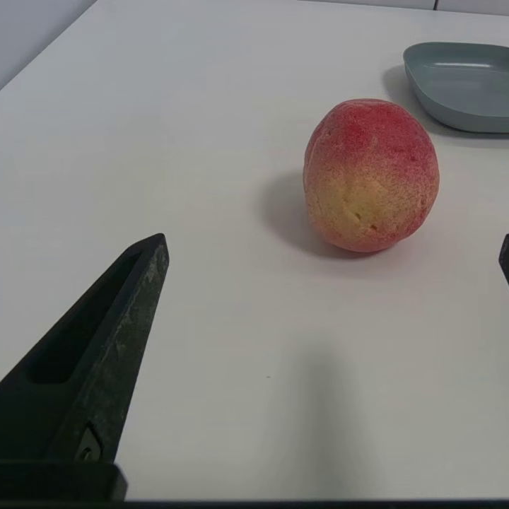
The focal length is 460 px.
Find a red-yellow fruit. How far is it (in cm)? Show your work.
Location: (370, 163)
Opposite edges: (371, 99), (371, 252)
Span in the image = 252 - 99 = 153 px
Actual span ≈ 7.5 cm
Depth = focal length * actual span / span in the image = 460 * 7.5 / 153 = 22.5 cm
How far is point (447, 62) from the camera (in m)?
0.410
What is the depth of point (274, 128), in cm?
34.1
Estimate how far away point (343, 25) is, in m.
0.501
